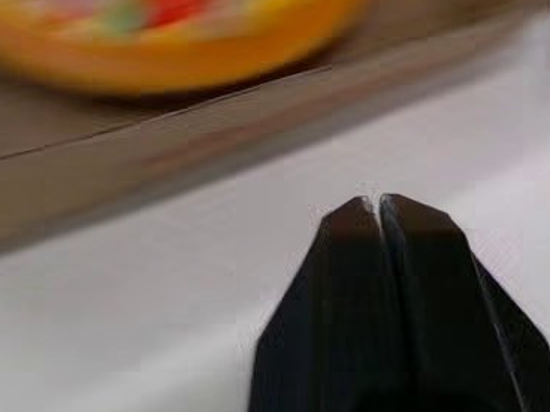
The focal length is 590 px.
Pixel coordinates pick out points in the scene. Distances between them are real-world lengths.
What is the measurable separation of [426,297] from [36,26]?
0.136 m

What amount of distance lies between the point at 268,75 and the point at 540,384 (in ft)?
0.456

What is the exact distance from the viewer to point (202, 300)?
17.8 centimetres

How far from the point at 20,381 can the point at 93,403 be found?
19 mm

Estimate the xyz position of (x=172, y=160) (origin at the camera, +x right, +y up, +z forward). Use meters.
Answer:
(-0.030, 0.014, 0.177)

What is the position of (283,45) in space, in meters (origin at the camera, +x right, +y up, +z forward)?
(0.002, 0.049, 0.174)

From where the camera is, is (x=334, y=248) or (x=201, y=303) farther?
(x=201, y=303)

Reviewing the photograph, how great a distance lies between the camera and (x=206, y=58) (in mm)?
166

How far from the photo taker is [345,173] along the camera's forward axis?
0.204 metres

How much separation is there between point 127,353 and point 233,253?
42 mm

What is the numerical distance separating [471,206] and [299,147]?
0.067m

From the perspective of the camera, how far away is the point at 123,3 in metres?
0.165

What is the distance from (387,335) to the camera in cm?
6.4

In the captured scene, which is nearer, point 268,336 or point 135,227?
point 268,336

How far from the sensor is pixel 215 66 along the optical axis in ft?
0.546

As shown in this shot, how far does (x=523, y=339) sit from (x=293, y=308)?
2.6 cm

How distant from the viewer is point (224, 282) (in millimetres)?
182

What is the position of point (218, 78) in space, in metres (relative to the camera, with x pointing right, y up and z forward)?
(-0.016, 0.037, 0.167)

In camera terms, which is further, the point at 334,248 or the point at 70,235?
the point at 70,235

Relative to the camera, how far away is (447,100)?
0.741 feet

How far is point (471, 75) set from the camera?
234 millimetres
